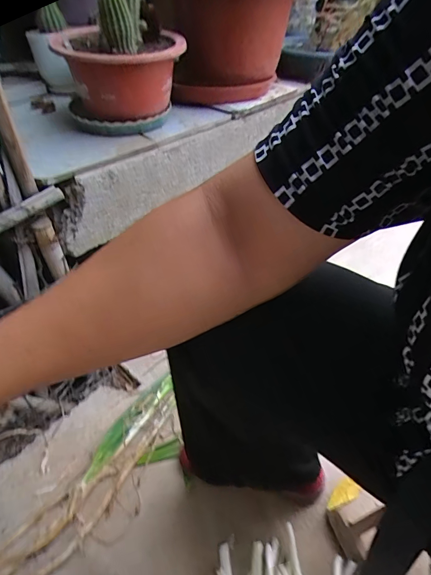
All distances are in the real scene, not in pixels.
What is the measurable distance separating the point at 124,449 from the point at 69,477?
0.316ft

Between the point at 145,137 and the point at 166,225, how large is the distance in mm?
433

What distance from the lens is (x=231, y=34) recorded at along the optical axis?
2.063 ft

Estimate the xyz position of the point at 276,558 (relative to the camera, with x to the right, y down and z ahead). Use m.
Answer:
(0.088, 0.390, 0.511)

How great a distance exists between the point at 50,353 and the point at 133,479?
45.2cm

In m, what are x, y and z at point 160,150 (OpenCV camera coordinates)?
(-0.089, -0.223, 0.580)

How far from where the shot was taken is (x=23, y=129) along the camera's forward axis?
592 mm

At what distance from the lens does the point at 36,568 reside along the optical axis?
0.50 meters

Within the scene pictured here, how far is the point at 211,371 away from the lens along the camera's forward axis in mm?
410

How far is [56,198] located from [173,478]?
0.48 m

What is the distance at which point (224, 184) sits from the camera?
0.753 feet

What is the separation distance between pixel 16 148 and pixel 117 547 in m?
0.57

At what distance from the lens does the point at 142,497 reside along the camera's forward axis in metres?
0.58

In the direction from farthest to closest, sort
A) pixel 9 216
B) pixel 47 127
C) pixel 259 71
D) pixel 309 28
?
pixel 309 28 > pixel 259 71 > pixel 47 127 > pixel 9 216

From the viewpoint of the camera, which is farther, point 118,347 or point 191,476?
point 191,476

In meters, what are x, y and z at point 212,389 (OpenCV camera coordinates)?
(-0.003, 0.119, 0.415)

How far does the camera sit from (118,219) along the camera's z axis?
579mm

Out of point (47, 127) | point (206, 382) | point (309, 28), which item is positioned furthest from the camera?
point (309, 28)

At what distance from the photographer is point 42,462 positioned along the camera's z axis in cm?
62.2

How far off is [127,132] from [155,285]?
0.45m

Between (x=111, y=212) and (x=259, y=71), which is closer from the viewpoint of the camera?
(x=111, y=212)

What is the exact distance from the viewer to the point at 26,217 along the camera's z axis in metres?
0.47

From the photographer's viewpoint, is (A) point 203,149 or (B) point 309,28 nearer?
(A) point 203,149
